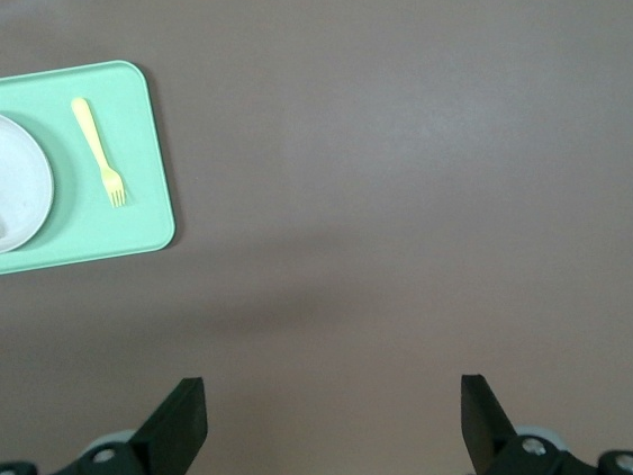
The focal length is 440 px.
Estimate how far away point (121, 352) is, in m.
0.641
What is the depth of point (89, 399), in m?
0.649
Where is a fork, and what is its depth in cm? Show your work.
Pixel: (110, 177)
Opposite edges: (78, 98), (122, 205)
Size in the image = √((122 - 78)² + (205 - 98)²) = 116 px
True size ≈ 15.8 cm
Depth = focal length · true size / size in the image = 440 · 15.8 / 116 = 59.9 cm
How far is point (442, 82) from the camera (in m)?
0.599
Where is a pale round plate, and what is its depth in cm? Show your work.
Pixel: (26, 176)
Opposite edges: (26, 132), (26, 241)
Size in the image = 241 - 132 = 109 px
True size ≈ 15.3 cm
Depth = focal length · true size / size in the image = 440 · 15.3 / 109 = 61.8 cm
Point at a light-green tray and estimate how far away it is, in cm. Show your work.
Pixel: (83, 230)
Opposite edges: (59, 70), (89, 260)
Size in the image = √((89 - 59)² + (260 - 70)²) = 192 px
True size ≈ 26.8 cm
Depth = focal length · true size / size in the image = 440 · 26.8 / 192 = 61.4 cm
